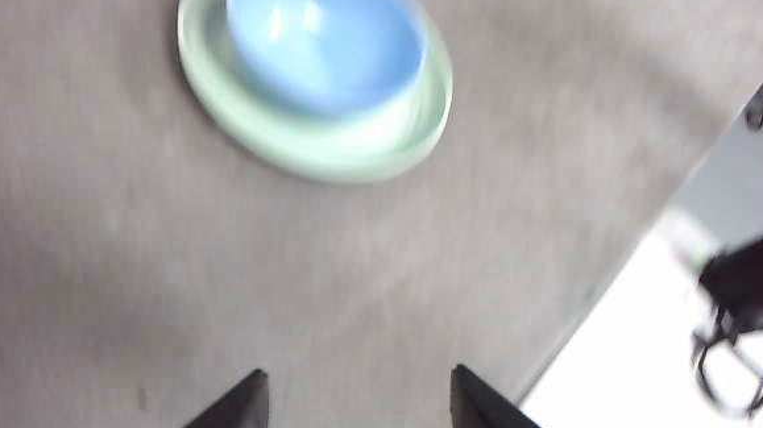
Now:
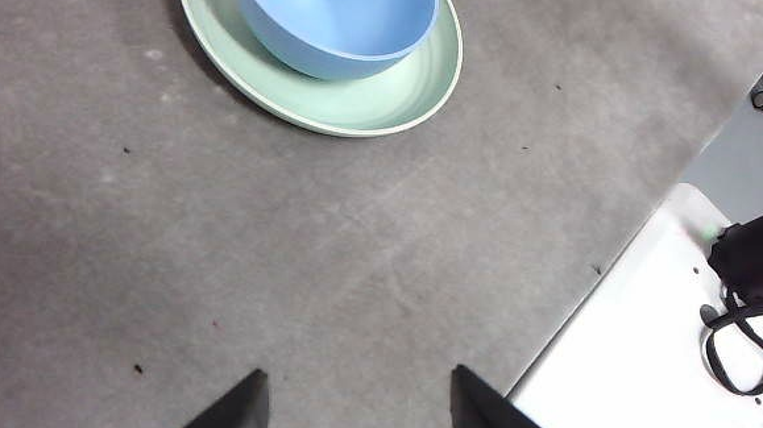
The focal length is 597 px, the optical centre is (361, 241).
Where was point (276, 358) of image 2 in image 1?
[276, 384]
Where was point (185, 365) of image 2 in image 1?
[187, 396]
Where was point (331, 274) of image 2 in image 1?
[328, 306]
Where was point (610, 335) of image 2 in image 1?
[605, 359]
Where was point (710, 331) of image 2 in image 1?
[702, 351]
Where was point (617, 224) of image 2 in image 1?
[608, 251]
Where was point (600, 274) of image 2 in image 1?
[593, 300]
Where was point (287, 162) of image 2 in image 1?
[284, 200]
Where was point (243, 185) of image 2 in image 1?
[242, 223]
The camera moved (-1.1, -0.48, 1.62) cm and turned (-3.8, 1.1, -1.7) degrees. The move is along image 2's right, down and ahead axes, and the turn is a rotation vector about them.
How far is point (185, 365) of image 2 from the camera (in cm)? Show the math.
Match in image 1: (187, 396)
Lens distortion: small
With the camera's turn undone = (187, 396) rotated by (3.8, -1.1, 1.7) degrees = (173, 350)
Shift in y = 350 - 365 = -15 px
Pixels from centre = 350 - 241 = 109 px
Depth = (focal length × move down - pixels from centre × move ahead) / shift = (597 × (-0.48) - 109 × 1.62) / (-15) = (-286.56 - 176.58) / (-15) = -463.14 / (-15) = 30.9 cm
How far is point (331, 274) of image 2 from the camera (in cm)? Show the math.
Match in image 1: (328, 306)
Lens distortion: small
With the camera's turn undone = (328, 306) rotated by (3.8, -1.1, 1.7) degrees = (315, 265)
Shift in x = 315 - 331 = -16 px
Pixels from centre = 315 - 361 = -46 px
Depth = (focal length × move right - pixels from centre × move ahead) / shift = (597 × (-1.1) - (-46) × 1.62) / (-16) = (-656.7 - (-74.52)) / (-16) = -582.18 / (-16) = 36.4 cm
